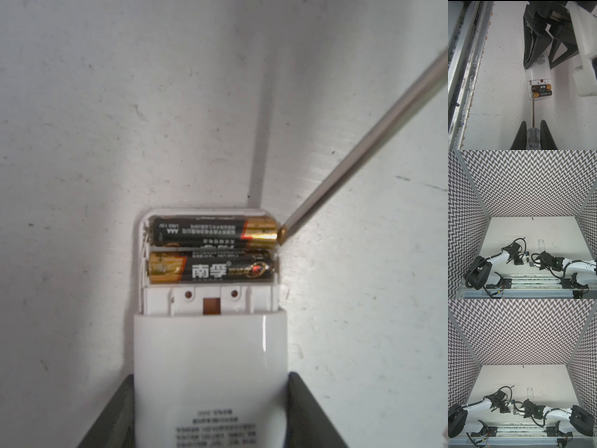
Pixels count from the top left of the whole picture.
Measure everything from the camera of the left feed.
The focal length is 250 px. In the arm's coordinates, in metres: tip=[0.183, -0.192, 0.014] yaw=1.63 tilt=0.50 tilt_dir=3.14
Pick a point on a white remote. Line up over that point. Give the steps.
White remote: pixel (209, 348)
Spot straight below the gripper: (203, 391)
Error right in the picture ≈ 0.002 m
Error up in the picture ≈ 0.021 m
Picture right, in the arm's axes = (cos(yaw), sin(yaw)) = (cos(1.63), sin(1.63)) = (-0.059, 0.998)
Picture up, in the arm's axes = (-sin(yaw), cos(yaw)) = (-0.998, -0.059)
Move = error right × picture right + error up × picture up = 0.002 × (-0.059, 0.998) + 0.021 × (-0.998, -0.059) = (-0.021, 0.001) m
Goal = tip + move = (0.183, -0.192) + (-0.021, 0.001) = (0.162, -0.191) m
Length of the move = √((-0.021)² + 0.001²) = 0.021 m
Lined up to begin with (within 0.02 m)? 0.021 ≥ 0.02, so no
